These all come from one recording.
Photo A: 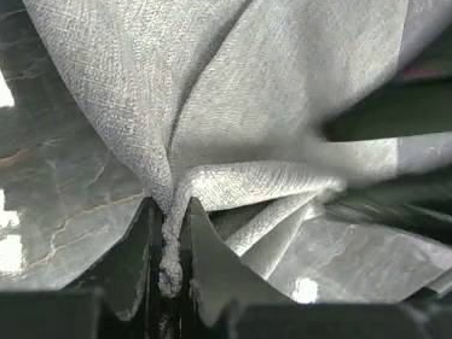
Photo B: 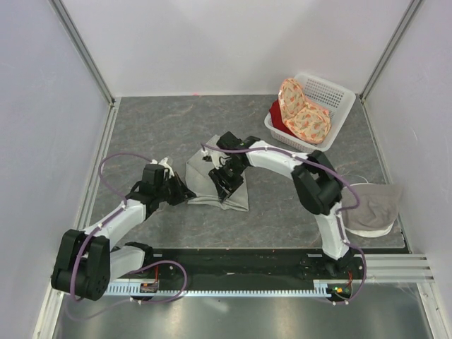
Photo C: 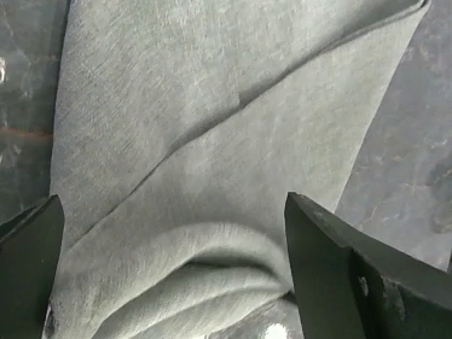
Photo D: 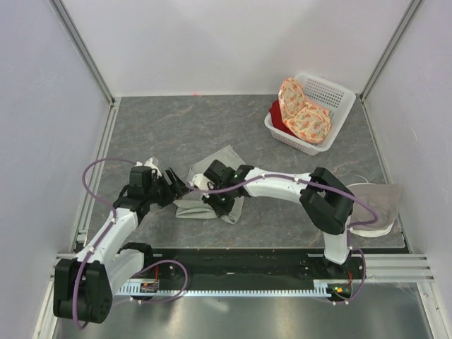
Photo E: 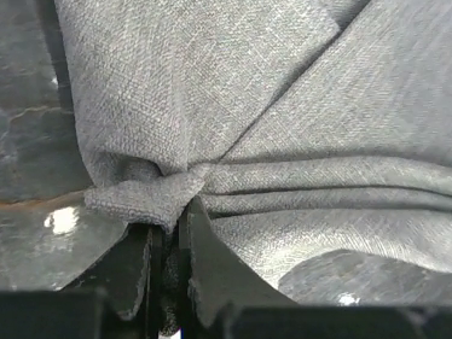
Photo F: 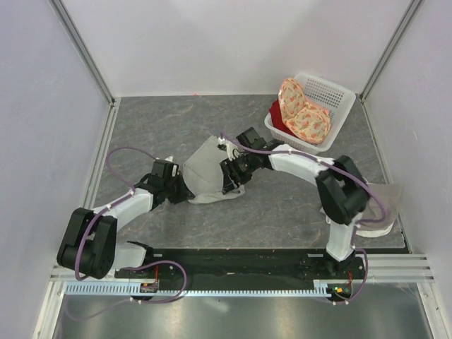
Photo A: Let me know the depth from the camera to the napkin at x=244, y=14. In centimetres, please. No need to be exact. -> 20 centimetres
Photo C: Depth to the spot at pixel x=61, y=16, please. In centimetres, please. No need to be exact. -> 17 centimetres
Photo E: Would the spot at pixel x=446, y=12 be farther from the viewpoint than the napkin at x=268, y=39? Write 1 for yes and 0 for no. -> 1
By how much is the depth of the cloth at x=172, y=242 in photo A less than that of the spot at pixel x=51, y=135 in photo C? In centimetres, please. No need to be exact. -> 7 centimetres
